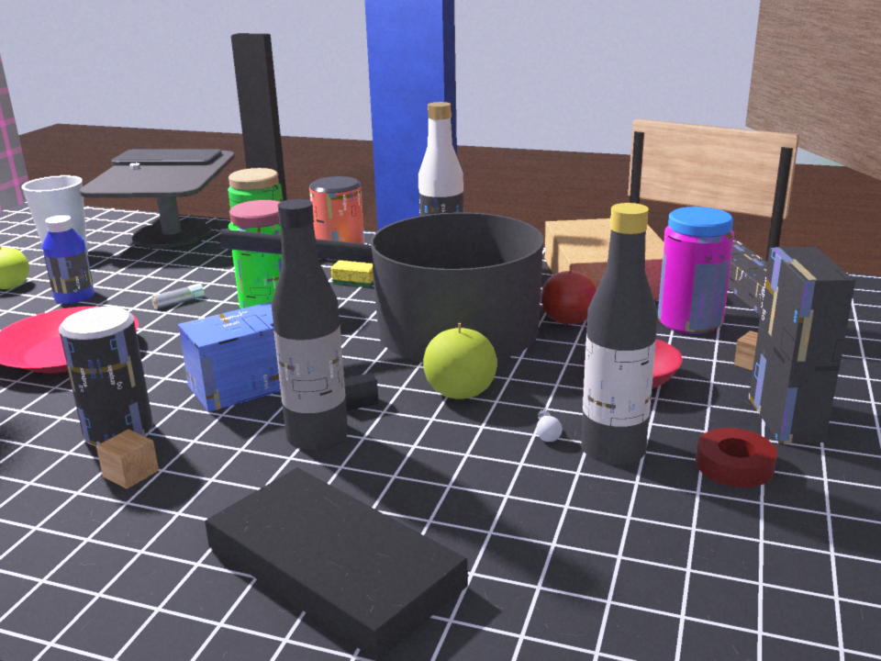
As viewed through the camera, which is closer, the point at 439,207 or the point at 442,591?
the point at 442,591

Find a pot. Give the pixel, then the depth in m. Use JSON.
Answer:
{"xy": [441, 292], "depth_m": 0.949}

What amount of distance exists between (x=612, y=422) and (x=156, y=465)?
413mm

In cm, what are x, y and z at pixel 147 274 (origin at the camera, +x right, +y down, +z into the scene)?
(-41.8, -7.9, 126.6)

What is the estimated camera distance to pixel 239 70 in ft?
9.730

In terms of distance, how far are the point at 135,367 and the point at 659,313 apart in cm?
60.0

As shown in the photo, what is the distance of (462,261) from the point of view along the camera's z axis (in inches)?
44.83

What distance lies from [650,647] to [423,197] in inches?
28.69

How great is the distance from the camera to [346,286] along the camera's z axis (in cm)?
120.6

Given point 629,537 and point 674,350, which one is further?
point 674,350

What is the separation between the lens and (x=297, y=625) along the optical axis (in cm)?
62.9

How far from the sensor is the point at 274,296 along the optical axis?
793 millimetres

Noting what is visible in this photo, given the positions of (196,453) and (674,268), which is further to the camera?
(674,268)

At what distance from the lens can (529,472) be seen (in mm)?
795

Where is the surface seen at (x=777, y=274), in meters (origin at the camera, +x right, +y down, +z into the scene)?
(0.311, -0.052, 0.818)

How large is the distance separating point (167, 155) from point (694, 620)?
1.119 meters

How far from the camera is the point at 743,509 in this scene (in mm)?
739

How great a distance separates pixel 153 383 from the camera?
96.7 centimetres

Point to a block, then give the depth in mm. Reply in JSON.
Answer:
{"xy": [361, 391], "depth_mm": 899}
